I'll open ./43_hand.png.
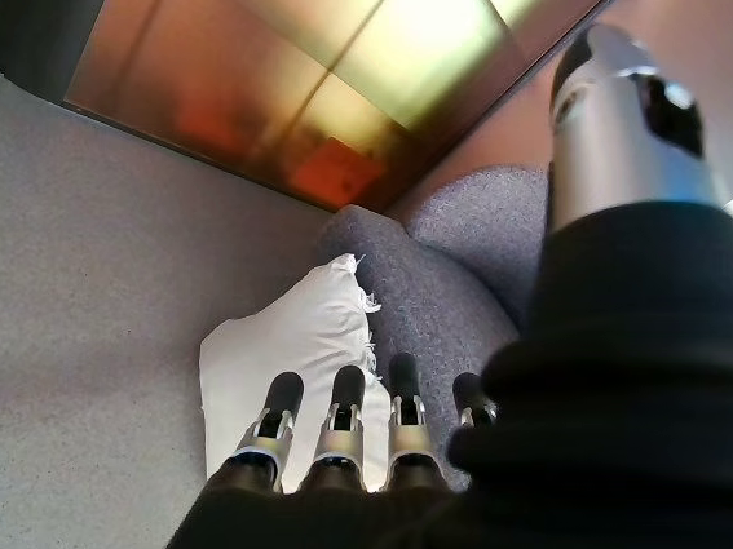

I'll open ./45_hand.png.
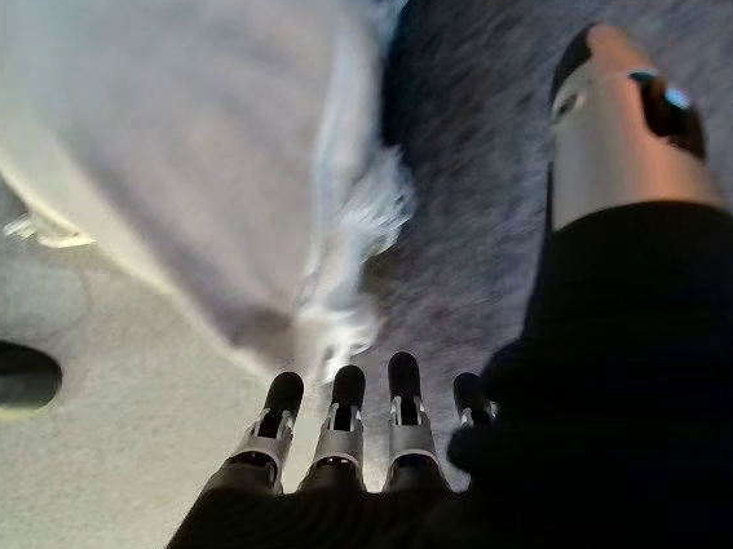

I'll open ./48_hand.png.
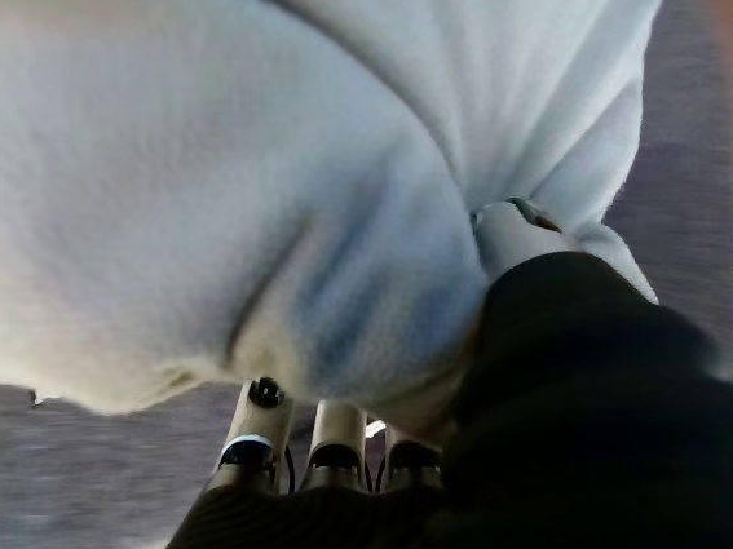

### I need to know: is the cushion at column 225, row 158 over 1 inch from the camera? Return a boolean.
True

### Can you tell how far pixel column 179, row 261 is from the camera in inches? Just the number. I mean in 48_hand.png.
2.5

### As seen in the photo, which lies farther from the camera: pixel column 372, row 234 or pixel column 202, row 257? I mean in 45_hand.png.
pixel column 372, row 234

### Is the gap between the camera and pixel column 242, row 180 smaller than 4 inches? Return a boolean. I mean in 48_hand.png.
True

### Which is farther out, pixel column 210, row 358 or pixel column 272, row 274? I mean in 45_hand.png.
pixel column 210, row 358

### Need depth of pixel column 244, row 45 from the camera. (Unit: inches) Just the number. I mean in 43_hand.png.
40.6

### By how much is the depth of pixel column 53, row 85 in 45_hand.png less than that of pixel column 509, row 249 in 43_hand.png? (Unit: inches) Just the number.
37.0

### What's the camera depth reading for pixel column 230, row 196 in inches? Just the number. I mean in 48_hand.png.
2.5

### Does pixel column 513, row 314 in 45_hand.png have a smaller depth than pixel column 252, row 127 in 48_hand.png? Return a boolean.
False

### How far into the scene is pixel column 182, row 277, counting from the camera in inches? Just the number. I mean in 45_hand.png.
6.4

